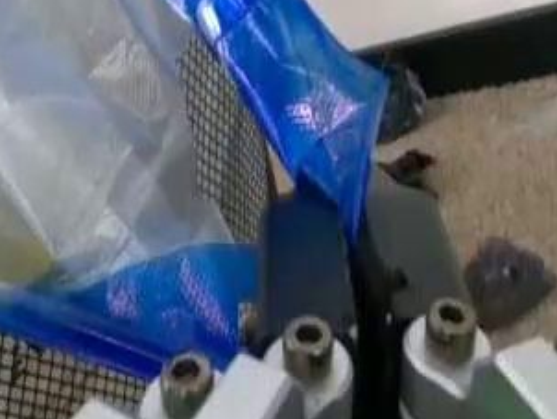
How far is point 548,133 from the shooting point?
486mm

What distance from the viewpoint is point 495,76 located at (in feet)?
1.803

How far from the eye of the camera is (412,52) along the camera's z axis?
56.3cm

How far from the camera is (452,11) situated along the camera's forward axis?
1.771 ft

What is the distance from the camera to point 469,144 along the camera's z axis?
1.692 ft

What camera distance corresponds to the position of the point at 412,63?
56.8 cm

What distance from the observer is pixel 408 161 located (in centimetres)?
51.5
